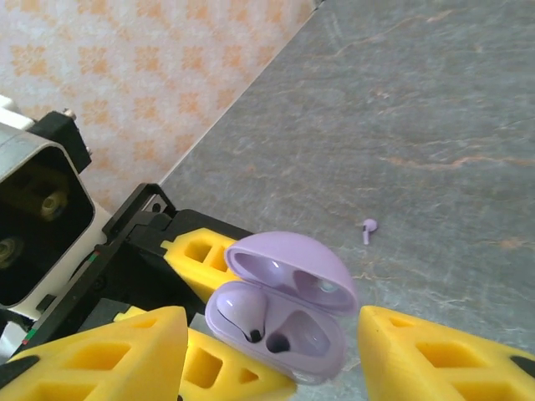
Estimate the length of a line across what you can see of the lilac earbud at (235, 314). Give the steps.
Physical span ≈ 1.5 cm
Endpoints: (220, 313), (264, 317)
Span in the image = √((264 - 220)² + (317 - 313)²) = 44 px
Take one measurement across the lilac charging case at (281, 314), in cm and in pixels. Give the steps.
Physical span ≈ 4.2 cm
Endpoints: (265, 362), (309, 237)
Span in the image = √((309 - 265)² + (362 - 237)²) = 133 px
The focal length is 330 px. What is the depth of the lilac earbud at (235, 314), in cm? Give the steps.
Distance = focal length × physical span / span in the image = 330 × 1.5 / 44 = 11.2 cm
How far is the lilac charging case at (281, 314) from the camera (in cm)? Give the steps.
Distance = focal length × physical span / span in the image = 330 × 4.2 / 133 = 10.4 cm
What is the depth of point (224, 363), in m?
0.109
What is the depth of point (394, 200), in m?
0.417
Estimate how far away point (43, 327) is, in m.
0.120
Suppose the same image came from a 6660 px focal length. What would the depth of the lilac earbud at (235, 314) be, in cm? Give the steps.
Distance = focal length × physical span / span in the image = 6660 × 1.5 / 44 = 227.0 cm
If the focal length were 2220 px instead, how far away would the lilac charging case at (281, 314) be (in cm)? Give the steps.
Distance = focal length × physical span / span in the image = 2220 × 4.2 / 133 = 70.1 cm
